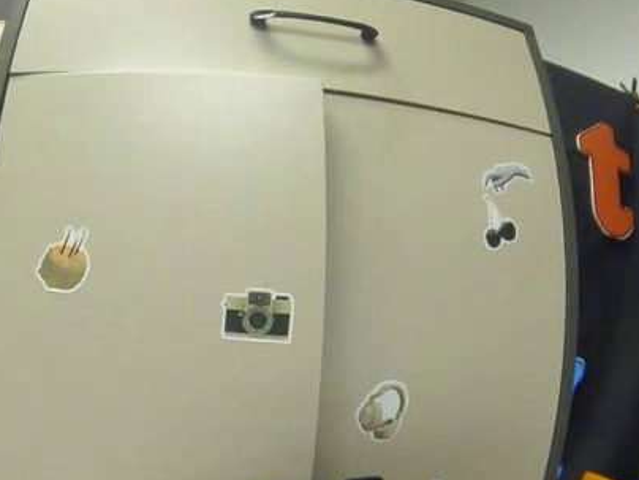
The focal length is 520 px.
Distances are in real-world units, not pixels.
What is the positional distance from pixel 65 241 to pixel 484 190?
349 millimetres

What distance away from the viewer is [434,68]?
0.450 metres

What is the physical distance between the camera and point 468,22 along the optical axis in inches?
19.02

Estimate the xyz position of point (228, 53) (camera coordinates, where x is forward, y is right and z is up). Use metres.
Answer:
(0.395, -0.068, 0.179)

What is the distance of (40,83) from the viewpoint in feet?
1.126

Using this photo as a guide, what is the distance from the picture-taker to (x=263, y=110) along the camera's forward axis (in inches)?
14.63

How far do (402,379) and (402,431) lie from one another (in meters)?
0.047

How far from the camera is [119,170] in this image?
34.5 cm

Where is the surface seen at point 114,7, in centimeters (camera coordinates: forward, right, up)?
(38.1, -16.6, 24.1)

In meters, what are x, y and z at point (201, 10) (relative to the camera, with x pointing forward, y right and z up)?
(0.399, -0.091, 0.233)

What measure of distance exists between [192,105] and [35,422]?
0.954ft

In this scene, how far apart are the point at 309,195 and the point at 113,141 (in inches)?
5.99

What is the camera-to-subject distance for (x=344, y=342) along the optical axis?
372mm

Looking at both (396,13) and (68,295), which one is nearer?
(68,295)

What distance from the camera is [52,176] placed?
0.332 m

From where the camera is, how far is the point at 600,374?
87.0cm

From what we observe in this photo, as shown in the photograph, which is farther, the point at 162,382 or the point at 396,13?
the point at 396,13

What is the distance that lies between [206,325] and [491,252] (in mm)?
250

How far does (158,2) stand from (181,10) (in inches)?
0.90

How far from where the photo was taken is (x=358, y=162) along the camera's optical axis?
15.95 inches
